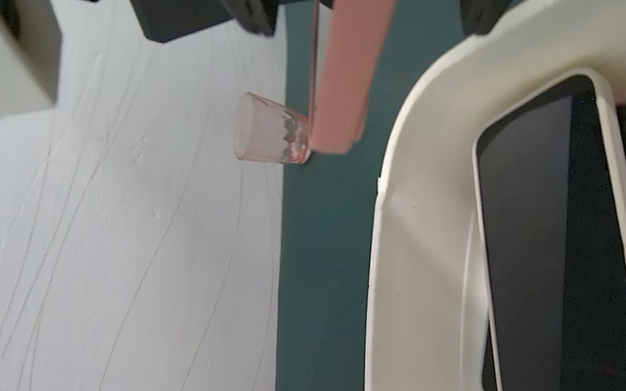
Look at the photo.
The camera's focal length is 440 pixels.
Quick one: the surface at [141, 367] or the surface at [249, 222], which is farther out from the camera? Of the surface at [249, 222] and the surface at [141, 367], the one sitting further away is the surface at [249, 222].
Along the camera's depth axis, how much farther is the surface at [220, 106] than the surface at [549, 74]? The surface at [220, 106] sits deeper in the scene than the surface at [549, 74], by 448 mm.
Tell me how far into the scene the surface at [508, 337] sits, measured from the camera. The picture puts the surface at [508, 337] at a depth of 217 mm.
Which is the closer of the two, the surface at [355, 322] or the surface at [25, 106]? Of the surface at [355, 322] and the surface at [25, 106], the one in front from the camera's view is the surface at [25, 106].
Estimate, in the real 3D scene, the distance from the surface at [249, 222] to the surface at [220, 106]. The direct distance between the surface at [249, 222] and the surface at [220, 106] works out to 156 mm.
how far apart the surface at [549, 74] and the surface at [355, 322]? The straight-line distance between the surface at [549, 74] and the surface at [355, 322] is 279 mm.
